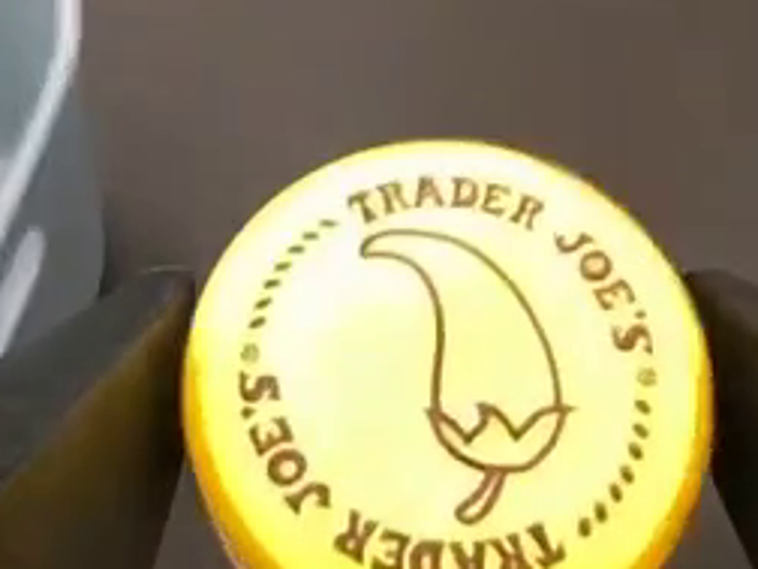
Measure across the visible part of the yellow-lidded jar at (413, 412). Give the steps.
Physical span ≈ 4.6 cm
Opposite edges: (181, 412), (711, 412)
Span in the image = 711 - 181 = 530 px
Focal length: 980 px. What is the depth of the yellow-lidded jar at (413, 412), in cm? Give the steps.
Depth = focal length · physical span / span in the image = 980 · 4.6 / 530 = 8.5 cm
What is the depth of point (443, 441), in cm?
8.3
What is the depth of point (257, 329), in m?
0.089
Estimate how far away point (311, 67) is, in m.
0.232
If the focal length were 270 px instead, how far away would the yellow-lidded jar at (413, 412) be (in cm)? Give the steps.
Depth = focal length · physical span / span in the image = 270 · 4.6 / 530 = 2.3 cm
